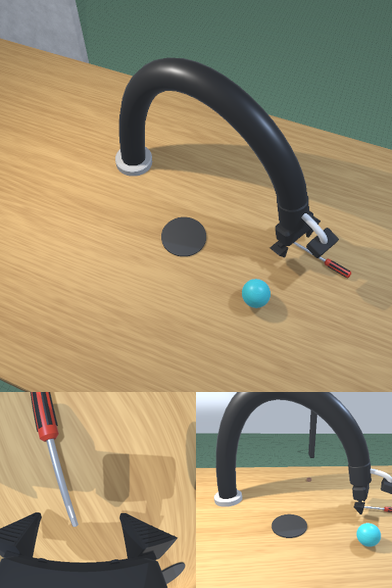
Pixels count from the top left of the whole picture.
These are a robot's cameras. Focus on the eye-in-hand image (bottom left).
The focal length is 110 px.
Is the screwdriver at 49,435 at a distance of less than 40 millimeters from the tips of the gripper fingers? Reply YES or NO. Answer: NO
